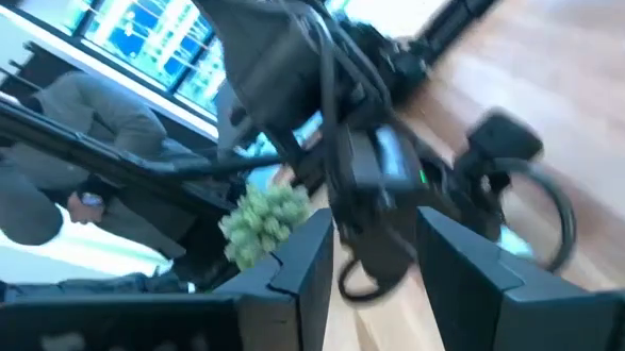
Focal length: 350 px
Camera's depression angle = 31 deg
